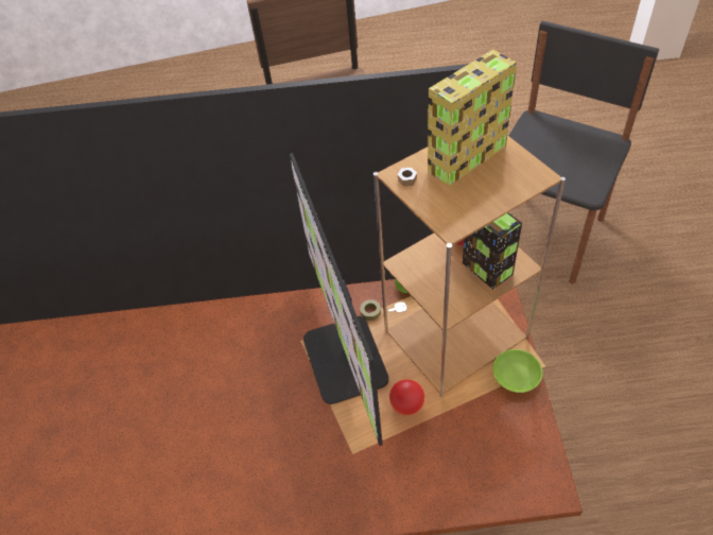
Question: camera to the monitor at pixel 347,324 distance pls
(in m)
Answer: 1.37 metres

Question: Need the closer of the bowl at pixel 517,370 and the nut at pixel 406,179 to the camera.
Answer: The nut

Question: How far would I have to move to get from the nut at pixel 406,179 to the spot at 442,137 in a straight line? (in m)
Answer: 0.11 metres

